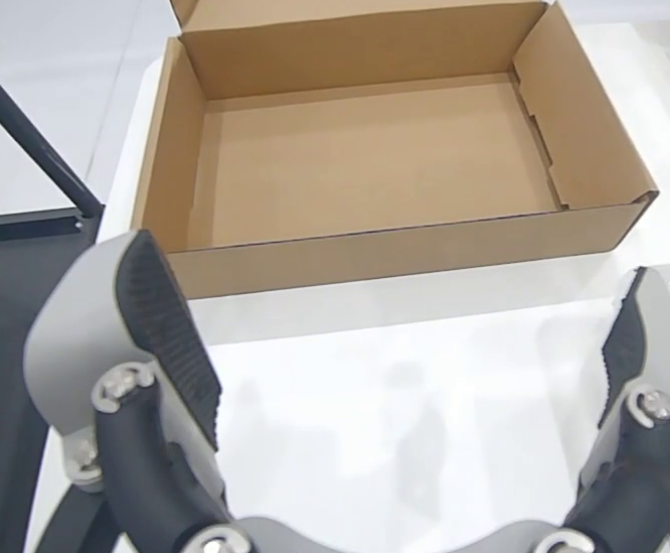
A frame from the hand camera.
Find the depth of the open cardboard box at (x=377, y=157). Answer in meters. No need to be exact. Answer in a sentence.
From where the picture was taken, the open cardboard box at (x=377, y=157) is about 0.38 m away.
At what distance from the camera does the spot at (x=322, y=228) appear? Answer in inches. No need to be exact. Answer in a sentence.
From the viewpoint of this photo, the spot at (x=322, y=228) is 14 in away.
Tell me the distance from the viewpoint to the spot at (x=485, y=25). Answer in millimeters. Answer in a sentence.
The spot at (x=485, y=25) lies at roughly 385 mm from the camera.
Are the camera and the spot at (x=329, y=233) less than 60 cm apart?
yep
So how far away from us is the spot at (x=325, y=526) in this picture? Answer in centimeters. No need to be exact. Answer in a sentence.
The spot at (x=325, y=526) has a depth from the camera of 27 cm.
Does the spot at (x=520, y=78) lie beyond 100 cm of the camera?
nope
